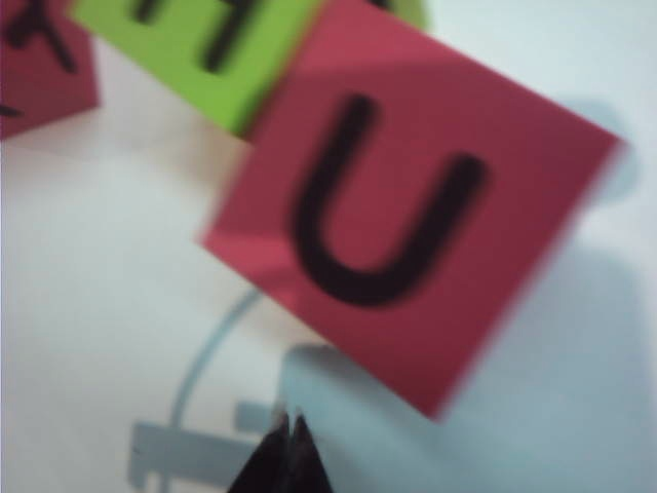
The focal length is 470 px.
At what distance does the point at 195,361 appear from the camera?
146mm

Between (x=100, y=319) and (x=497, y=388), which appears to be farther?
(x=100, y=319)

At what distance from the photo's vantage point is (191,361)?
146mm

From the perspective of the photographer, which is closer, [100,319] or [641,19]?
[641,19]

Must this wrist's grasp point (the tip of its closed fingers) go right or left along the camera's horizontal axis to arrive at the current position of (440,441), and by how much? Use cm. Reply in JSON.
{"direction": "right", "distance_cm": 3.6}

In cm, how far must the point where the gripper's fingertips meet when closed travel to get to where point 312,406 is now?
3.8

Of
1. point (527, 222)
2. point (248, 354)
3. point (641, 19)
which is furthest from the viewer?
point (248, 354)

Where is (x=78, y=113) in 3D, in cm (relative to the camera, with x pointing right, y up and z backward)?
(-8.8, 4.5, -16.2)

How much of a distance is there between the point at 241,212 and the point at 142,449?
10.8 centimetres

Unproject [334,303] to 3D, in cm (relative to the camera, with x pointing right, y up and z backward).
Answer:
(0.0, -1.0, -7.7)

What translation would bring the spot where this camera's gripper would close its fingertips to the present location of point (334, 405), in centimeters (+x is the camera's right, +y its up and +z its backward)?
(0.9, -0.8, -3.5)

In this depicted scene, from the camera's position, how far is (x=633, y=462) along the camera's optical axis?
0.107 m

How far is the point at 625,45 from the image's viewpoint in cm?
11.1

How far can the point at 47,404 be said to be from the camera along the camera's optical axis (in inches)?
6.44

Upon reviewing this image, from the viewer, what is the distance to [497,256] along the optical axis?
7.0cm

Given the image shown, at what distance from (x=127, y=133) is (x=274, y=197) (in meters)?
0.102

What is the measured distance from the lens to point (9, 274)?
17.2cm

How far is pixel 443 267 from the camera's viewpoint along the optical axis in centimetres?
7.2

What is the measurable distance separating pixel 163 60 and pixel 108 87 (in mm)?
83

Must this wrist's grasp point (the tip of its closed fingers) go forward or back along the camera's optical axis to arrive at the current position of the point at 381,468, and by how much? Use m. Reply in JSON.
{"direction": "forward", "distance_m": 0.030}

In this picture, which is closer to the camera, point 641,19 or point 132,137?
point 641,19

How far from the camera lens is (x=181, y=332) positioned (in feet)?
0.485

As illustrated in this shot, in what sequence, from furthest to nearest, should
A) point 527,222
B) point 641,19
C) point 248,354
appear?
1. point 248,354
2. point 641,19
3. point 527,222

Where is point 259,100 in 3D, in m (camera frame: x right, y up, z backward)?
(-0.014, 0.027, -0.086)

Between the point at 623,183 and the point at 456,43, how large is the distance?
5.5 cm

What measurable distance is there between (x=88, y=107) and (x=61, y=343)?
8.2cm
